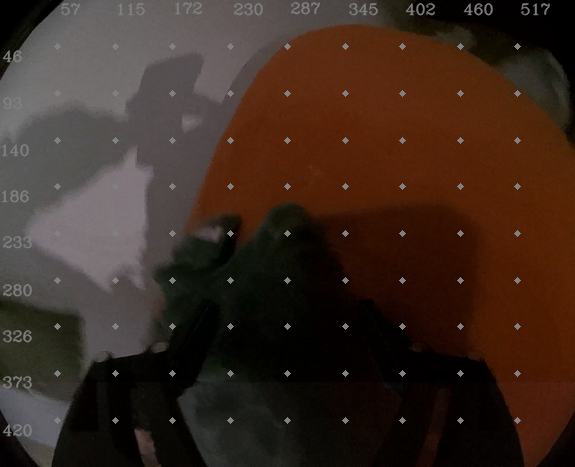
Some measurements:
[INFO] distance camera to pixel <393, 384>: 0.061 metres
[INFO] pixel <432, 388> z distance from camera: 0.047 metres
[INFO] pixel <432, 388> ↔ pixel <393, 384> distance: 0.016 metres
